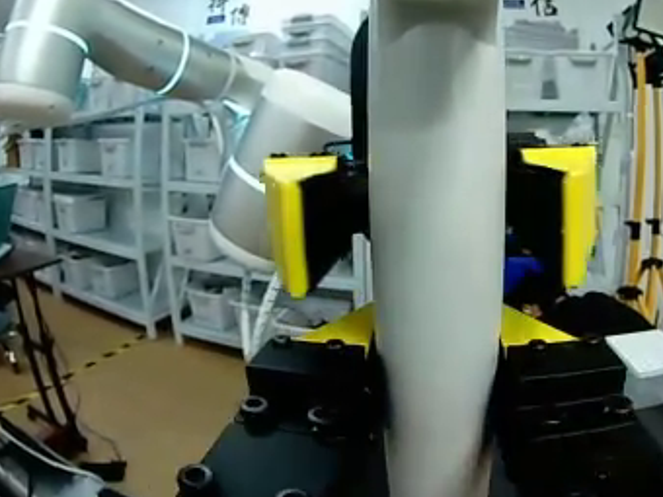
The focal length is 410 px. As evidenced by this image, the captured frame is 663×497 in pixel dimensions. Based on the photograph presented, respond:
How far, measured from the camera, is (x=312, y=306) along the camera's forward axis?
7.163ft

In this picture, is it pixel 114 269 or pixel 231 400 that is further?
pixel 114 269

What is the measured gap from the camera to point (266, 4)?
2.38 metres

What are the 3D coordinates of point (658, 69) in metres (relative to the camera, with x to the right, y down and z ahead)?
(1.481, -0.777, 1.312)

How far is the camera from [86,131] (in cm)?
303.6

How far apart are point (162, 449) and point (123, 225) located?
2.04 metres

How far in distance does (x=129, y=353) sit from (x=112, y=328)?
42.4 centimetres

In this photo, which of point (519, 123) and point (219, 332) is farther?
point (219, 332)

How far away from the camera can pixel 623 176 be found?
1.42m

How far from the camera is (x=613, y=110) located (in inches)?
54.90

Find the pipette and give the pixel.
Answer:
[435, 246]

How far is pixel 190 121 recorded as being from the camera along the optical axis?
97.56 inches

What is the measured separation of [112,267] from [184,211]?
0.69m

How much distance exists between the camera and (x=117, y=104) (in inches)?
90.31

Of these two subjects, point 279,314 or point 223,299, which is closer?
point 279,314

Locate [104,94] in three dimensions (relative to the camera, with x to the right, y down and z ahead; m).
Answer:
(-1.615, -0.899, 2.368)

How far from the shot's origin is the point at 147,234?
266.3cm

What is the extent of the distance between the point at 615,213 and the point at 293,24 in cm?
195.4
